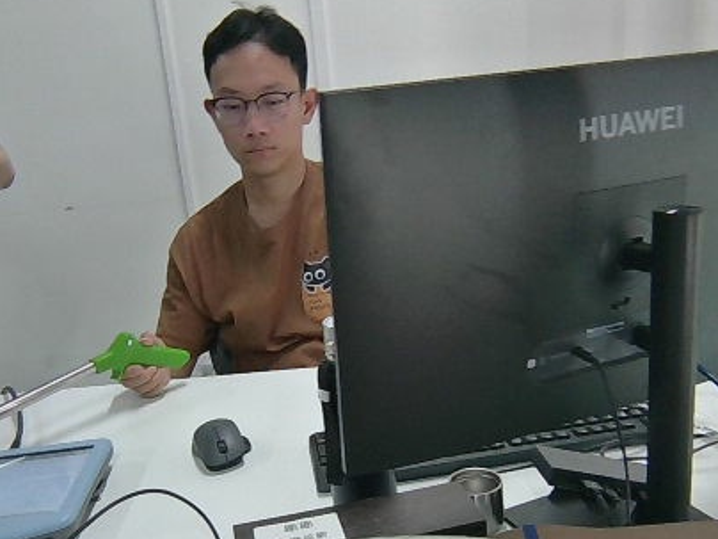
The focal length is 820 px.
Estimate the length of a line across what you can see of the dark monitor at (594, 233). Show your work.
True size ≈ 31.2 cm
Edges: (577, 67), (613, 407)
Apparent size = √((613 - 577)² + (407 - 67)²) = 342 px
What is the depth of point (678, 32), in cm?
212.7
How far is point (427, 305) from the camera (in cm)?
67.0
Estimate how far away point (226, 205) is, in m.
1.564
